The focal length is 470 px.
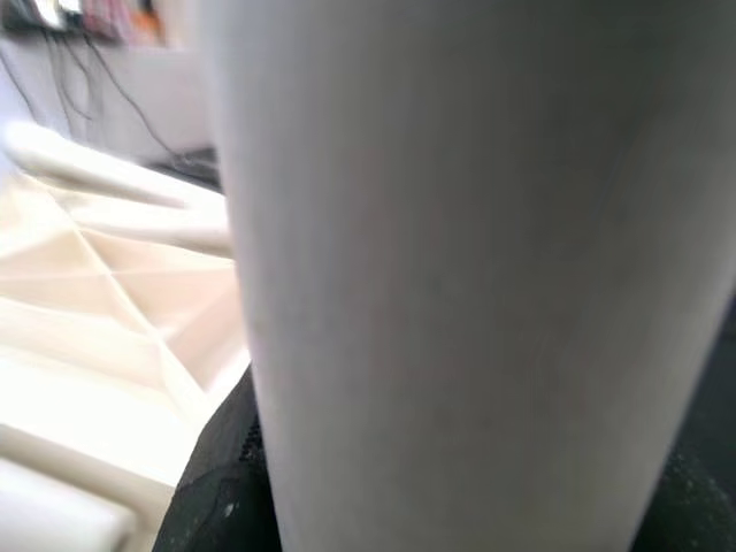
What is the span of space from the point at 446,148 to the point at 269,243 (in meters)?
0.020

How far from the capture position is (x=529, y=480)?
0.054 m

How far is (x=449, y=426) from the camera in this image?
52mm

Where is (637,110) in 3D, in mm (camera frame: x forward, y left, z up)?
(44, -26, 16)

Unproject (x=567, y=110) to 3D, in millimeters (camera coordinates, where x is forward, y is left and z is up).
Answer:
(44, -19, 15)

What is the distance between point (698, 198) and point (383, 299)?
1.32 inches

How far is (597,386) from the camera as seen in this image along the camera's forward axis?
0.050 metres

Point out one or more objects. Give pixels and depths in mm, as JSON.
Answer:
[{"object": "leg", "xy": [460, 266], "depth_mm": 48}]

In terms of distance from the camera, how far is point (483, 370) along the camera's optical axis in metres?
0.050

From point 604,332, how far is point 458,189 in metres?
0.022

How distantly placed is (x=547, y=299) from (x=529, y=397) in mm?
11

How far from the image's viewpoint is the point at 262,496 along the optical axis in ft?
0.193

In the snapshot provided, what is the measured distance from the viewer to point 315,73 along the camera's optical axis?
4.1 cm

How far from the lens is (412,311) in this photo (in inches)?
1.94

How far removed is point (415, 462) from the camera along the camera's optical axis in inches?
2.13
